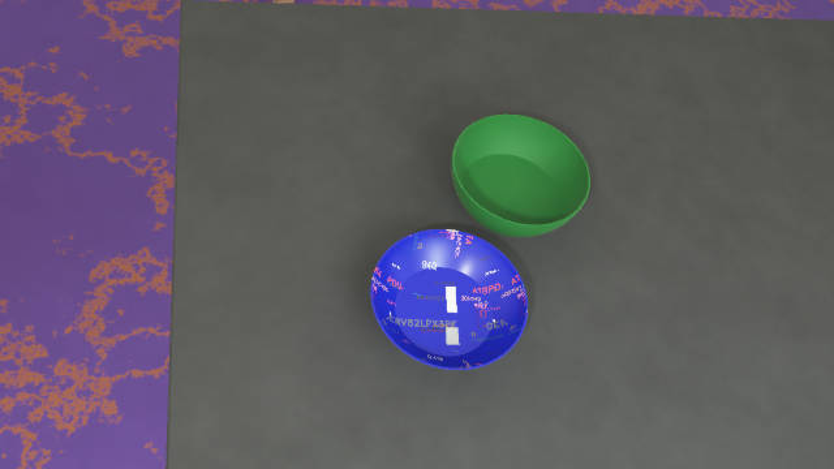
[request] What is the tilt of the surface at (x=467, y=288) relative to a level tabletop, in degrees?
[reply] 0 degrees
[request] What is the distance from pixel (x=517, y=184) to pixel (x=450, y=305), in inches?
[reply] 6 inches
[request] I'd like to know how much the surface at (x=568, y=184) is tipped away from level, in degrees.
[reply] 63 degrees
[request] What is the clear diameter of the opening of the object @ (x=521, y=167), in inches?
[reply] 5 inches
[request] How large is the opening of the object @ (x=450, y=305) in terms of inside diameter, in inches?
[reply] 5 inches
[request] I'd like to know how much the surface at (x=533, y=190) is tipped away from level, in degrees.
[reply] 0 degrees
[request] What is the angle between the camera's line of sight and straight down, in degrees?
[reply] 35 degrees
